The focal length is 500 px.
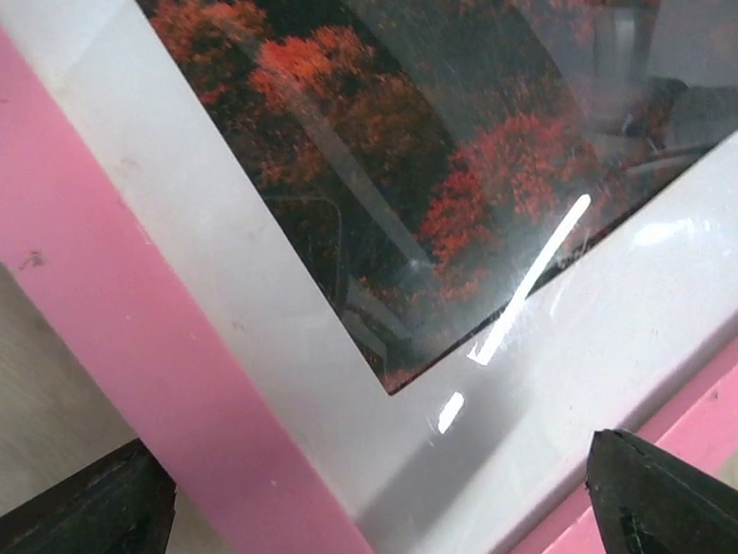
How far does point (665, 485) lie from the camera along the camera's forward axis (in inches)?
2.70

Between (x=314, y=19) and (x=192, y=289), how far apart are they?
63 mm

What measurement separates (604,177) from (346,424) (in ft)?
0.31

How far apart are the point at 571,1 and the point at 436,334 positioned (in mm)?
93

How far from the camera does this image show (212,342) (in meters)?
0.10

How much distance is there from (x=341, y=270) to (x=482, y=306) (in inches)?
1.45

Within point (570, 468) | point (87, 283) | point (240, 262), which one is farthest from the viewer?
point (570, 468)

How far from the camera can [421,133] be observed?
0.12m

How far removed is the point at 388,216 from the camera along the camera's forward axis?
11.4cm

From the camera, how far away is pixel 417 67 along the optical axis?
0.12 metres

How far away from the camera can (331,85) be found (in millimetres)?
109

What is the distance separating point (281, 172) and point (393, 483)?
76 mm

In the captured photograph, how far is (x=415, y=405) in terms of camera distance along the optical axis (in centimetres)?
11.7

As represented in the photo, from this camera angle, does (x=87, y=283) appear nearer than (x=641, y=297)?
Yes

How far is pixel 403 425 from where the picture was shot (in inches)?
4.59

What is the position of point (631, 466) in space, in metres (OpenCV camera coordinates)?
(0.042, 0.031, 0.078)

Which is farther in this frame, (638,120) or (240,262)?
(638,120)

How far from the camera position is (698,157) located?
0.14 meters

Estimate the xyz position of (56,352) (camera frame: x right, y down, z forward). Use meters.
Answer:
(-0.060, 0.014, 0.094)

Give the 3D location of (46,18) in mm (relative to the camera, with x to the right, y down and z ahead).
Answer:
(-60, -48, 93)

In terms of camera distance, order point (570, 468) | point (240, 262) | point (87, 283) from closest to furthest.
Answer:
point (87, 283) → point (240, 262) → point (570, 468)

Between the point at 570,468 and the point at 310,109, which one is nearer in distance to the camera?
the point at 310,109
